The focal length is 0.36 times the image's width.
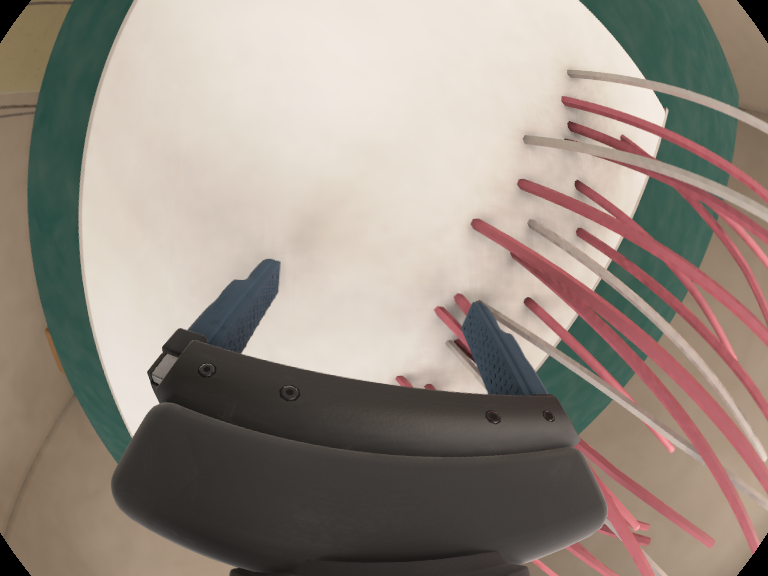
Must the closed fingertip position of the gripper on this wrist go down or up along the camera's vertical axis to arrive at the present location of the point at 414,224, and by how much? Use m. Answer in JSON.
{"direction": "up", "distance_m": 0.044}

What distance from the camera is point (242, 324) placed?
98 millimetres

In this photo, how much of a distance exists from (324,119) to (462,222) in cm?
10.5

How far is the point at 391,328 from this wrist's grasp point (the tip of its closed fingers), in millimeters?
54

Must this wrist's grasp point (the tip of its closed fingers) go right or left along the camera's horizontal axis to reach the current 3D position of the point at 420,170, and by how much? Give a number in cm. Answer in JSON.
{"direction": "right", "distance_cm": 2.6}

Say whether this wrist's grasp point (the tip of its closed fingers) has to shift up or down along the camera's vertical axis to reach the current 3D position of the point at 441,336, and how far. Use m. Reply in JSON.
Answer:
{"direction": "down", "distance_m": 0.033}

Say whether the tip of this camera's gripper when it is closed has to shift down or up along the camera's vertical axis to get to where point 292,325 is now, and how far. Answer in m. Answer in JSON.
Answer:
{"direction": "down", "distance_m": 0.022}

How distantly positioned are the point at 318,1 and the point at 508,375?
0.726 ft

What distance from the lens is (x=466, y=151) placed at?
147mm

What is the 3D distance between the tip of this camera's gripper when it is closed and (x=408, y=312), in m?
0.050

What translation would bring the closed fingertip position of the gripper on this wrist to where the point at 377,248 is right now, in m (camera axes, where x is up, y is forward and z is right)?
(0.030, 0.018, 0.000)

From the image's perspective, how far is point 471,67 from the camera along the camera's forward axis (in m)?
0.122

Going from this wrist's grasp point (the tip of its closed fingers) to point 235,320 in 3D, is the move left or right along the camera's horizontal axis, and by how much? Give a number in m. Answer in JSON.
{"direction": "left", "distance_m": 0.050}

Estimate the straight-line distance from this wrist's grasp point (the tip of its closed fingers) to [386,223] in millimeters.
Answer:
46

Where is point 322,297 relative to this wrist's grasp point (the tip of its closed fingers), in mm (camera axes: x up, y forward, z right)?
(-1, 29, -37)

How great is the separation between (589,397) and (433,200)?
44.8 centimetres

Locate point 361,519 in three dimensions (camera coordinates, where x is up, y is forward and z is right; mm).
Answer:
(-38, 34, -4)

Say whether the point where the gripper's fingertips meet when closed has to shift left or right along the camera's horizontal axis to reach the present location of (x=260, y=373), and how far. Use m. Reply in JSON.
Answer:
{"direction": "left", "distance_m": 0.025}

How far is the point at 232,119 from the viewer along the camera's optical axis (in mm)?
121

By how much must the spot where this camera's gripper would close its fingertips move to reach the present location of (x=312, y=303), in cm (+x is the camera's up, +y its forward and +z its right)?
(-0.5, 3.0, -4.5)
